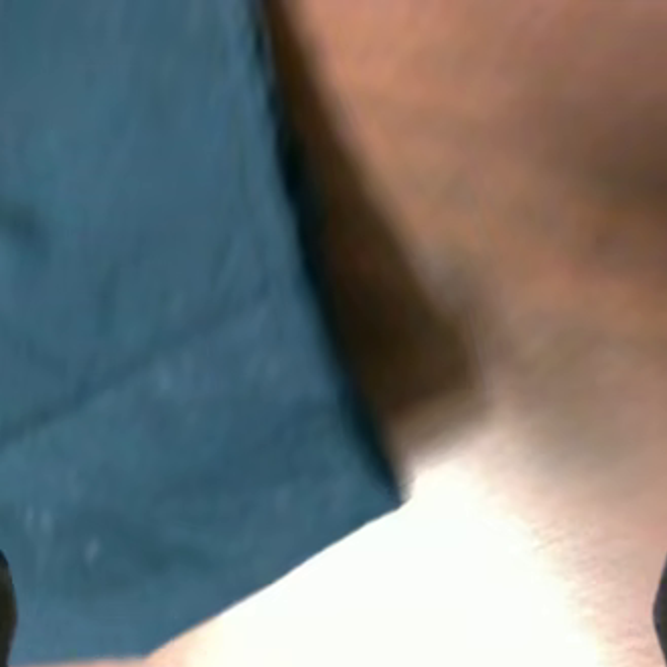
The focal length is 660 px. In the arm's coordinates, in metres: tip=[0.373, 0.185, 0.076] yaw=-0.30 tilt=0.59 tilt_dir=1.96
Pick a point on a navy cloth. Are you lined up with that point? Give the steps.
Navy cloth: at (15, 365)
Where the gripper would land: (456, 501)
Gap right in the picture ~ -0.150 m
Gap up in the picture ~ 0.035 m
Picture right, in the arm's axes = (cos(yaw), sin(yaw)) = (cos(-0.30), sin(-0.30)) = (0.955, -0.296)
Picture up, in the arm's axes = (-sin(yaw), cos(yaw)) = (0.296, 0.955)
Move = gap right * picture right + gap up * picture up = -0.150 * (0.955, -0.296) + 0.035 * (0.296, 0.955) = (-0.133, 0.078) m
New position = tip + move = (0.373, 0.185) + (-0.133, 0.078) = (0.240, 0.263) m
Length of the move = sqrt((-0.133)**2 + 0.078**2) = 0.154 m
Lined up (within 0.02 m)? 0.154 >= 0.02, so no
